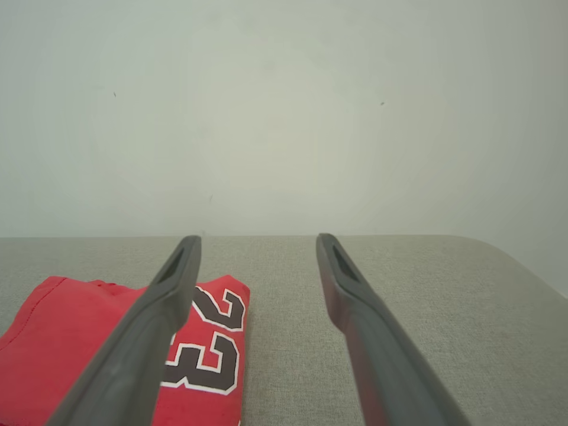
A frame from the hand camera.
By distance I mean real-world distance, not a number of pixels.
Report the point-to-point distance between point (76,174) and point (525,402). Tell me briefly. The 3D distance between point (76,174) and point (525,402) comes to 31.9 inches.
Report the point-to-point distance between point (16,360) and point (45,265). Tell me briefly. The 3D distance between point (16,360) and point (45,265) comes to 7.0 inches.
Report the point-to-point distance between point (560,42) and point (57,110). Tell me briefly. The 3D distance between point (560,42) and point (57,110) comes to 36.1 inches.
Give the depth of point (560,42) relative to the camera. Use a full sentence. From where the picture was taken, point (560,42) is about 17.8 inches away.
